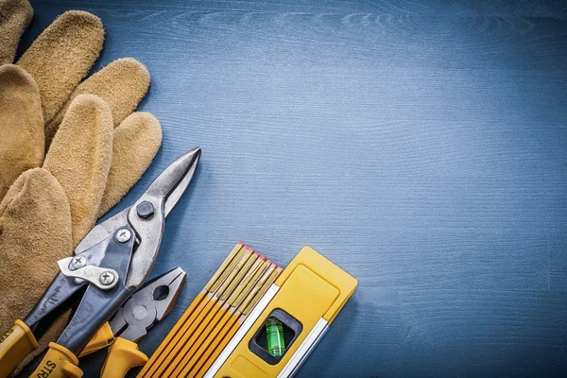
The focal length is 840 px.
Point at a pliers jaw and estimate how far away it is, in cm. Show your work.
Location: (148, 305)
Opposite edges: (115, 335), (183, 271)
Size in pixels = √((183 − 115)² + (335 − 271)²) = 93 px
True size ≈ 5.7 cm
Depth = focal length × true size ÷ size in pixels = 840 × 5.7 ÷ 93 = 51.5 cm
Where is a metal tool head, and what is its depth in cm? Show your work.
Location: (148, 215)
Opposite edges: (126, 283), (197, 147)
Size in pixels = √((197 − 126)² + (283 − 147)²) = 153 px
True size ≈ 9.2 cm
Depth = focal length × true size ÷ size in pixels = 840 × 9.2 ÷ 153 = 50.5 cm
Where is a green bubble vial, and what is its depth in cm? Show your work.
Location: (275, 337)
Opposite edges: (272, 317), (278, 356)
Size in pixels = √((278 − 272)² + (356 − 317)²) = 39 px
True size ≈ 2.4 cm
Depth = focal length × true size ÷ size in pixels = 840 × 2.4 ÷ 39 = 51.7 cm
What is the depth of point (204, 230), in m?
0.536
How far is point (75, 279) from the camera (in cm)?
48.0
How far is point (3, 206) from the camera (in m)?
0.507
